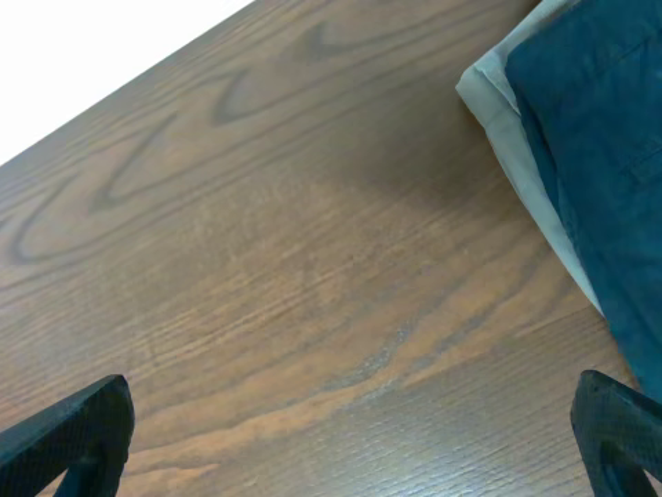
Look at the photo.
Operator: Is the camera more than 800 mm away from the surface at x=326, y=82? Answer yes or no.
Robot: no
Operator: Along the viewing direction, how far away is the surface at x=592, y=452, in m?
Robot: about 0.083 m
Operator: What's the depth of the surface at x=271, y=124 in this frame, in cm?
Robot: about 36.0 cm
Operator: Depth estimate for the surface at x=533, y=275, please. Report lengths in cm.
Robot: about 26.6 cm
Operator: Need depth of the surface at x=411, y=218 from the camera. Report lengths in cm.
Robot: about 30.1 cm
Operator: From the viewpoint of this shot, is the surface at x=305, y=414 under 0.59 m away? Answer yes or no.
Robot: yes
